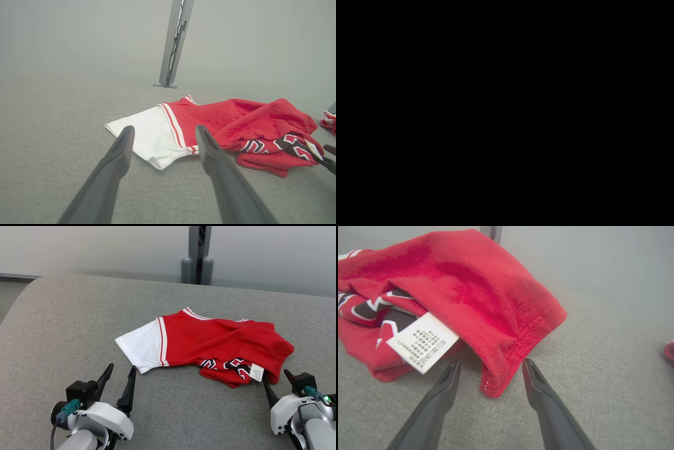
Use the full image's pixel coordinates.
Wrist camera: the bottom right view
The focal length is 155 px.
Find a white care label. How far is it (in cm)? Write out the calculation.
Location: (423, 345)
Edges: (404, 360), (440, 321)
Size in pixels = √((440 - 404)² + (360 - 321)²) = 53 px
True size ≈ 3.0 cm
Depth = focal length · true size / size in pixels = 155 · 3.0 / 53 = 8.8 cm
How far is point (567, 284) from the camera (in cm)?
53.0
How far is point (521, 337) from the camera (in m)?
0.119
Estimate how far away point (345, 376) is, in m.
0.118
